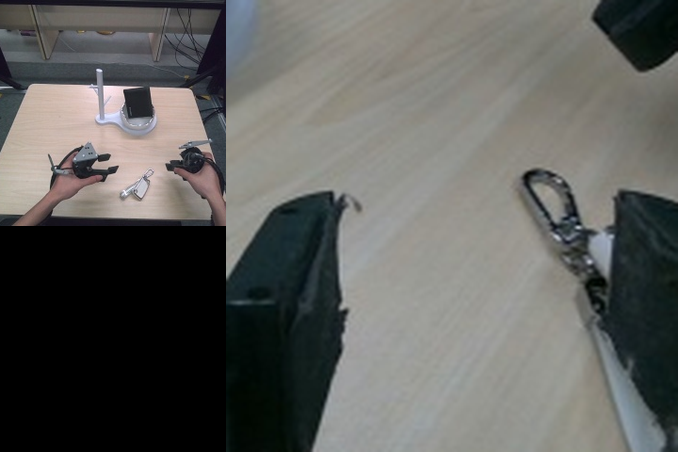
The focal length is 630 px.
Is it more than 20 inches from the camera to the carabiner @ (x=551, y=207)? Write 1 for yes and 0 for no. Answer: 0
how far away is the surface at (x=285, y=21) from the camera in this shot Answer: 12.9 inches
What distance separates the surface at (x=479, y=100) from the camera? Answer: 12.0 inches
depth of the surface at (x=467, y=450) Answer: 7.3 inches
